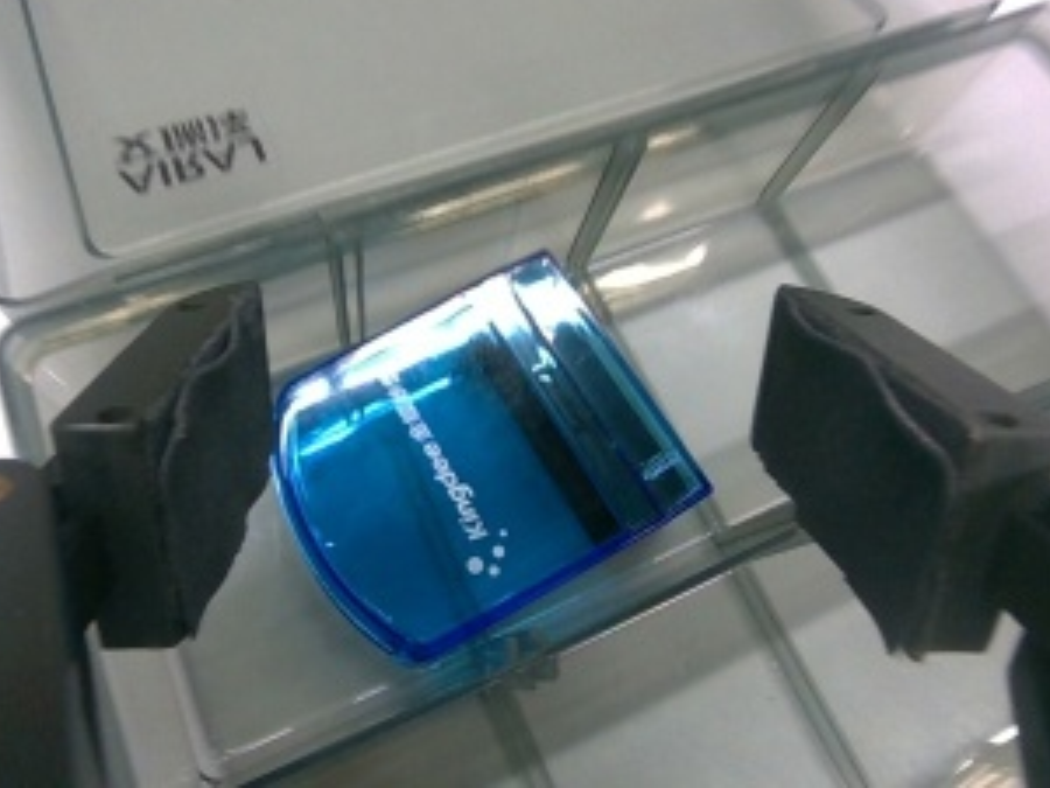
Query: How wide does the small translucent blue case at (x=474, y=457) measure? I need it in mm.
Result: Somewhere near 58mm.
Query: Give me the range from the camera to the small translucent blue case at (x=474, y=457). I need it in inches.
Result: 4.6in.
